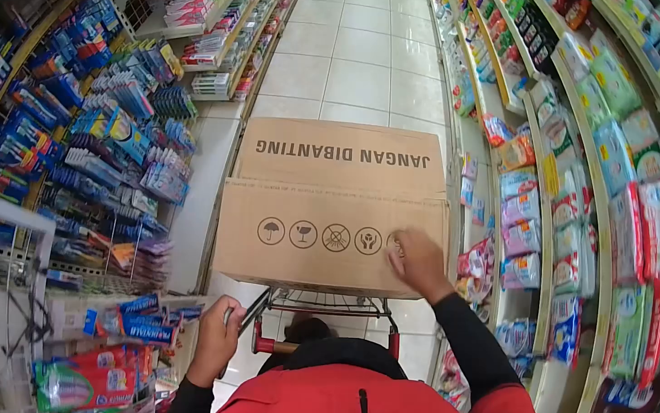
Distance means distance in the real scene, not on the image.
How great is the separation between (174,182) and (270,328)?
0.786 metres

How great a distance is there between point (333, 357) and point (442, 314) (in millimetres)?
195

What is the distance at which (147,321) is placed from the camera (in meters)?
0.507

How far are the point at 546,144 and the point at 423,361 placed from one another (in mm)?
1150

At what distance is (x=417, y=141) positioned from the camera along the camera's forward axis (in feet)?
2.153

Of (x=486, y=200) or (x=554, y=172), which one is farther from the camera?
(x=486, y=200)

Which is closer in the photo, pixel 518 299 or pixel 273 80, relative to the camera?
pixel 518 299

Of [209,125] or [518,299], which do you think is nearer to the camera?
[518,299]

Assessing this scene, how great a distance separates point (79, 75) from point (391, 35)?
2.163 metres

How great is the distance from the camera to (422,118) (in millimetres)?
1675

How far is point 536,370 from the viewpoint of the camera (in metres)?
0.515

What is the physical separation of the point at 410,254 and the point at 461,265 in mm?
856

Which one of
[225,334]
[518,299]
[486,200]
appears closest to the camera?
[225,334]

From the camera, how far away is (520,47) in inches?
30.31

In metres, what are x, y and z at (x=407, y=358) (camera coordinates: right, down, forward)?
(0.417, 0.786, 1.264)

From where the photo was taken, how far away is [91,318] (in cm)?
35.2

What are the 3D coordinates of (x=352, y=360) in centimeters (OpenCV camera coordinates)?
(4.1, 25.6, 41.7)

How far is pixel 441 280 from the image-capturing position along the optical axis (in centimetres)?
43.0

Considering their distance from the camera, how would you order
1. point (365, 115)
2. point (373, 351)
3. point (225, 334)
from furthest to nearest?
point (365, 115)
point (373, 351)
point (225, 334)

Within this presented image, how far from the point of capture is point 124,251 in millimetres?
723

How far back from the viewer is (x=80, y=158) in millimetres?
582

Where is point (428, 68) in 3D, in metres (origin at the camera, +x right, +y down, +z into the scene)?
(0.776, -1.076, 1.893)

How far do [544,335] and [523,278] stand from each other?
0.238 meters
